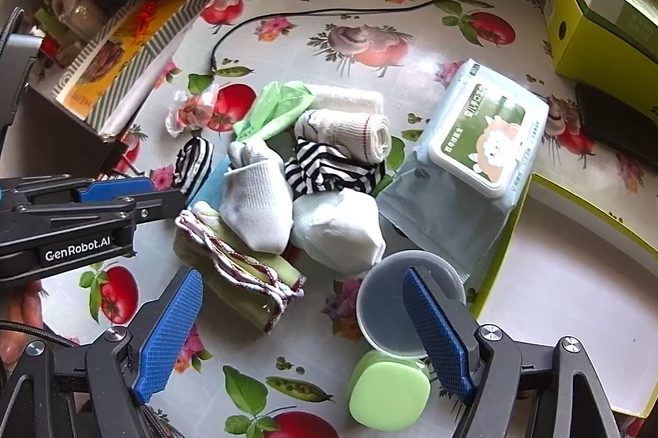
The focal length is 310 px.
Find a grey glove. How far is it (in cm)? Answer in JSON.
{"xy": [256, 208], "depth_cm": 22.3}
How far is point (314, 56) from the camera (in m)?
0.344
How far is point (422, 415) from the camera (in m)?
0.186
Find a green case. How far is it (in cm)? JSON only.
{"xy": [389, 391], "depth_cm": 15.4}
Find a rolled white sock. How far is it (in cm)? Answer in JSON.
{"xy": [346, 133], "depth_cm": 23.9}
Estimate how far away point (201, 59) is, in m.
0.389
